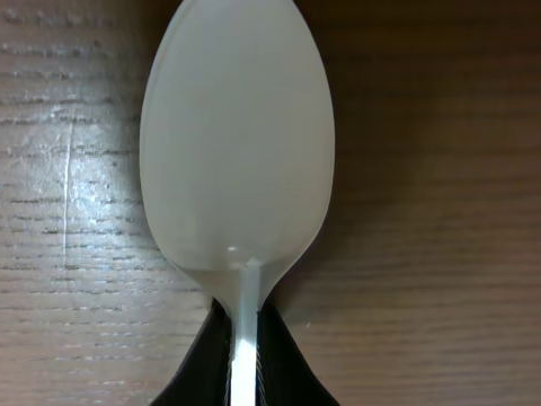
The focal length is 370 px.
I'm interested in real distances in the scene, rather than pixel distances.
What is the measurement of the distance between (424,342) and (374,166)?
0.204 feet

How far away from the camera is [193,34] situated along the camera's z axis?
56 mm

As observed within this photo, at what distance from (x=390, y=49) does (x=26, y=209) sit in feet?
0.255

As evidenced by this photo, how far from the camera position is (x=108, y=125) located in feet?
0.215

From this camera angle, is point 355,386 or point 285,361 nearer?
point 285,361

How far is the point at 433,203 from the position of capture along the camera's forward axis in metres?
0.083

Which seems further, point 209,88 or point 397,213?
point 397,213

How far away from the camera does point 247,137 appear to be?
64mm

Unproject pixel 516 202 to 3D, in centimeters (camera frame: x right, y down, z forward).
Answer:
(5.4, 0.0, 8.5)

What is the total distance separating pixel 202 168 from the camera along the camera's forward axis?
0.216 ft

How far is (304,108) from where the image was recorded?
0.063m

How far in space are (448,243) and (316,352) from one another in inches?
1.88

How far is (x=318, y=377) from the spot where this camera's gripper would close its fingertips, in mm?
36

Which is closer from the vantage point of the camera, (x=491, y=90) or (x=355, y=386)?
(x=491, y=90)

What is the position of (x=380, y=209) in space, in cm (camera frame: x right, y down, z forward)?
(2.4, 0.1, 8.2)

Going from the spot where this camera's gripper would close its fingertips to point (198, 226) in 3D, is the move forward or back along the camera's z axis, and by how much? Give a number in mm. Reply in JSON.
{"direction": "back", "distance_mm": 22}

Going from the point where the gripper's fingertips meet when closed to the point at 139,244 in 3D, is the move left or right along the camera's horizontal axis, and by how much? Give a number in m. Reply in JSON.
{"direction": "left", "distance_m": 0.020}

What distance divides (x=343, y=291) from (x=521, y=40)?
0.206 ft

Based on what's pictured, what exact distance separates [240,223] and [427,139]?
4.0 cm

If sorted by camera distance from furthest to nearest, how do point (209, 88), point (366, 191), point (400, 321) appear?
point (400, 321)
point (366, 191)
point (209, 88)

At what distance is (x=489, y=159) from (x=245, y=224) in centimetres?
5.2

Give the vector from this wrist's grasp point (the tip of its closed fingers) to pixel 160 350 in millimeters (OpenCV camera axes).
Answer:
(-22, 7, 6)

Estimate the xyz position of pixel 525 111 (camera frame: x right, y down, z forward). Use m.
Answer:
(0.048, -0.017, 0.074)

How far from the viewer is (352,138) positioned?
0.073m

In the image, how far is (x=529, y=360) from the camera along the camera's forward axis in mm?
119

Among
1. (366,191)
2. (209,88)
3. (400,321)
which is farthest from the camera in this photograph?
(400,321)

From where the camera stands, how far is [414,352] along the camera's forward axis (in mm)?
112
